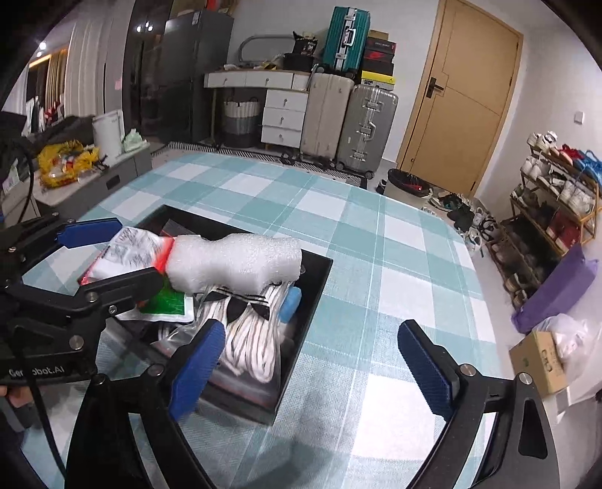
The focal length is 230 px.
Give the depth of pixel (310, 178) relative to the camera.
A) 46.1 cm
B) 32.6 cm
C) 23.1 cm
D) 65.2 cm
Answer:
A) 46.1 cm
Nearer to camera: pixel (366, 271), or pixel (269, 404)?
A) pixel (269, 404)
B) pixel (366, 271)
Answer:
A) pixel (269, 404)
Find how much deeper pixel (316, 134) is than pixel (410, 380) in this image.
A) 39.1 cm
B) 143.3 cm
C) 20.4 cm
D) 74.8 cm
Answer:
B) 143.3 cm
distance camera pixel (396, 84)
A) 151.9 cm
B) 80.4 cm
Answer:
A) 151.9 cm
